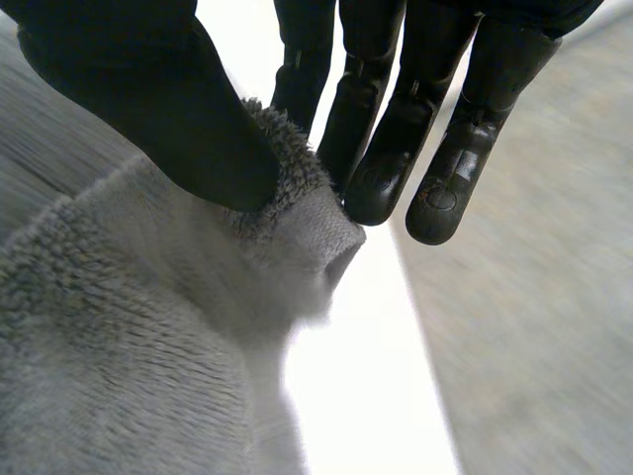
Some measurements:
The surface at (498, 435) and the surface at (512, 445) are 0.020 meters apart.
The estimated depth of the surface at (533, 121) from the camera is 0.717 meters.
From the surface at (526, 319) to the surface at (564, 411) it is 0.130 meters.
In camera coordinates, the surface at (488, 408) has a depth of 0.565 meters.
